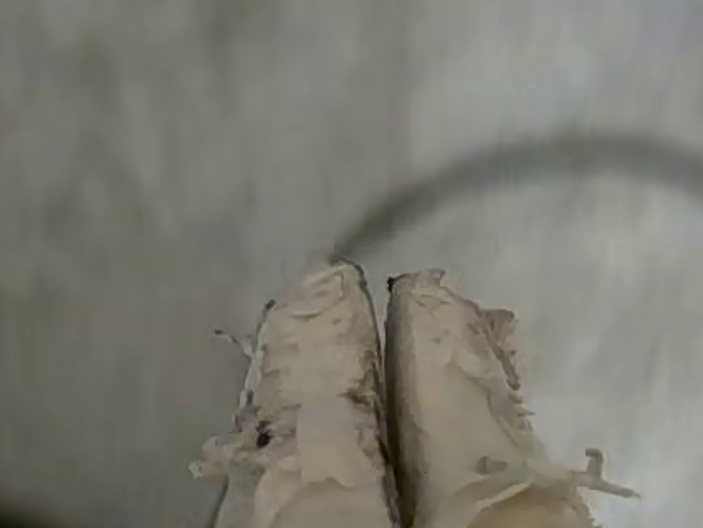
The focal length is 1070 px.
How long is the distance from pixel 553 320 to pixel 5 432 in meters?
0.258

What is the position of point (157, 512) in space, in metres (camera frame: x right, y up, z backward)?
(-0.096, -0.122, -0.507)

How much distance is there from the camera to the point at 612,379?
0.482 metres

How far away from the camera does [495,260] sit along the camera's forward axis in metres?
0.459

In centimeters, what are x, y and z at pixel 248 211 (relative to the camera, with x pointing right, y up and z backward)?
(-4.4, 2.1, -44.9)

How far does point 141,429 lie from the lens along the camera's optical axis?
0.489 meters

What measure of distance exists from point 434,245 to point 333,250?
43 mm

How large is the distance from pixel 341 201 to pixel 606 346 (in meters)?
0.135

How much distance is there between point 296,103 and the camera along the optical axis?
1.418 feet

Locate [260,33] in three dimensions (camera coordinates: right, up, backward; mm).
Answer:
(-37, 88, -422)

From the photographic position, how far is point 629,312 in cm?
46.9

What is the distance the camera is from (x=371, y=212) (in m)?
0.450

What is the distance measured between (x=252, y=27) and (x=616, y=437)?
24.6 centimetres

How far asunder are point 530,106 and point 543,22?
0.033m

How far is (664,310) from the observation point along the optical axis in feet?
1.541

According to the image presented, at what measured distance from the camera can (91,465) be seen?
1.625 feet

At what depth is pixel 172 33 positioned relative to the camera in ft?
1.381

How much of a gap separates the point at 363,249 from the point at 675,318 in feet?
0.460
